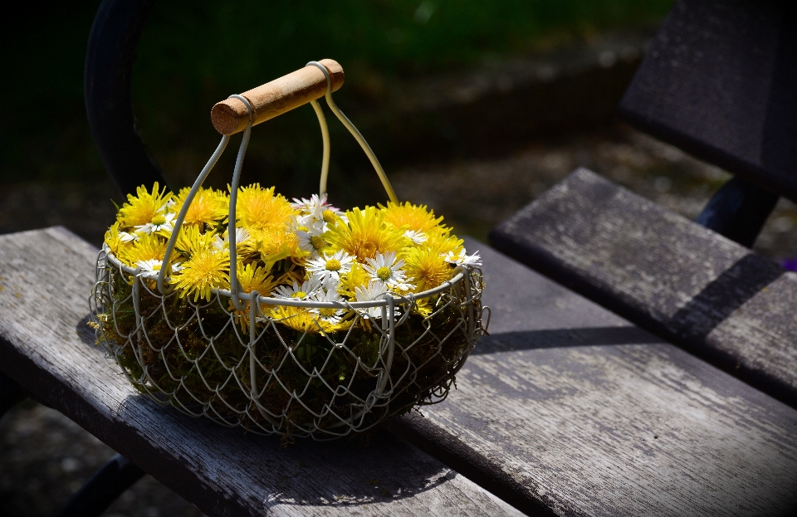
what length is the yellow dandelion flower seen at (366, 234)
1.4 inches

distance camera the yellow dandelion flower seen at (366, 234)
22.0 inches

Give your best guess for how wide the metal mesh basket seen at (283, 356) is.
6.5 inches

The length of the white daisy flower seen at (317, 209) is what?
1.1 inches

